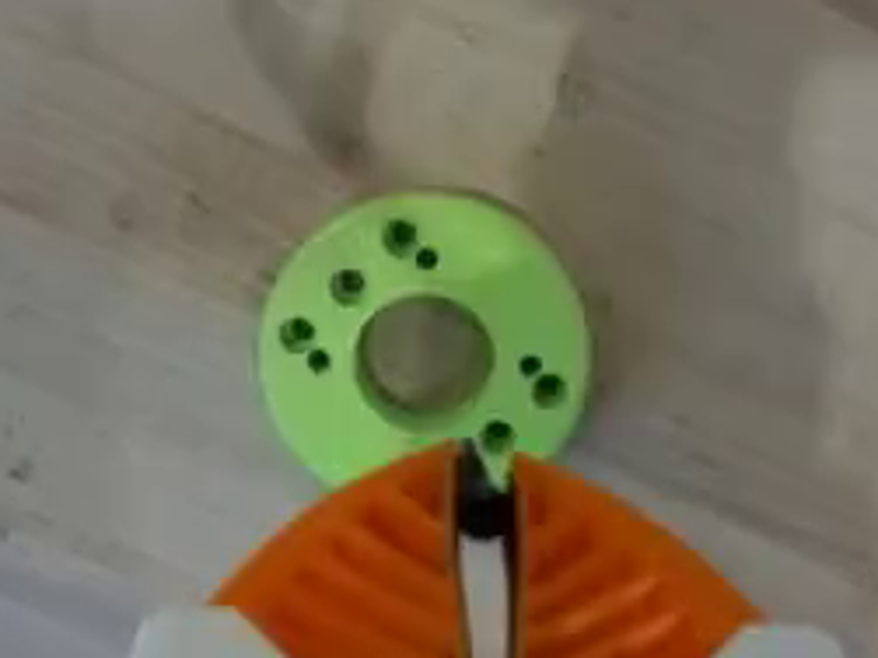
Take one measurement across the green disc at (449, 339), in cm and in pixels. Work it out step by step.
True span ≈ 8.6 cm
Edge pixels: (260, 339), (589, 339)
Apparent span = 589 − 260 = 329 px
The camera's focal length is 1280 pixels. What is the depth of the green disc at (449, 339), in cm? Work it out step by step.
Depth = focal length × true span ÷ apparent span = 1280 × 8.6 ÷ 329 = 33.5 cm
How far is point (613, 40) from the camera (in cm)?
32.9
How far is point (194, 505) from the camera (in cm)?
37.4
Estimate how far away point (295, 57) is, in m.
0.331
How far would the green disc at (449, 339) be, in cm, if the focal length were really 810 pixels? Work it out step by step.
Depth = focal length × true span ÷ apparent span = 810 × 8.6 ÷ 329 = 21.2 cm
